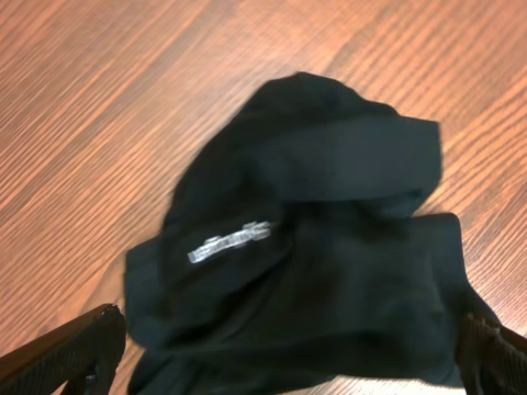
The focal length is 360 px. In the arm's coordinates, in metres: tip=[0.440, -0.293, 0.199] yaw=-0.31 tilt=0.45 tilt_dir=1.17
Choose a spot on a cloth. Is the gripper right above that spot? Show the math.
Cloth: at (298, 286)
Spot straight below the gripper: (283, 253)
Gap right in the image ≈ 0.008 m
Gap up in the image ≈ -0.019 m
Image right, in the arm's axes = (cos(yaw), sin(yaw)) = (cos(-0.31), sin(-0.31)) = (0.952, -0.305)
Image up, in the arm's axes = (-sin(yaw), cos(yaw)) = (0.305, 0.952)
Move = gap right · image right + gap up · image up = 0.008 · (0.952, -0.305) + (-0.019) · (0.305, 0.952) = (0.002, -0.021) m
Goal = tip + move = (0.440, -0.293) + (0.002, -0.021) = (0.442, -0.314) m
Distance to move = √(0.002² + (-0.021)²) = 0.021 m
Lined up (within 0.02 m)? 0.021 ≥ 0.02, so no
